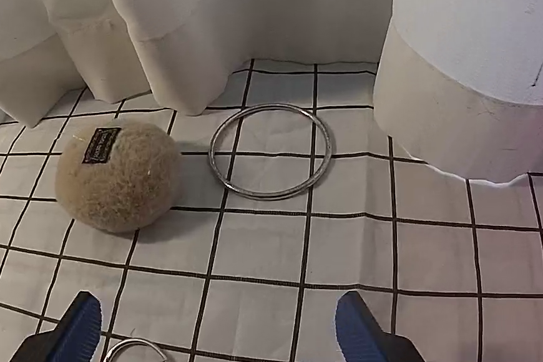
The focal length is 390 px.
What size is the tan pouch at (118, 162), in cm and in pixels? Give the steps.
Real size ≈ 6.5 cm
Edge pixels: (118, 118), (118, 234)
Size in pixels = 234 - 118 = 116 px
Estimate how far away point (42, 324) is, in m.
0.201
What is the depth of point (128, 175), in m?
0.192
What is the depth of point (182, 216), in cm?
21.8
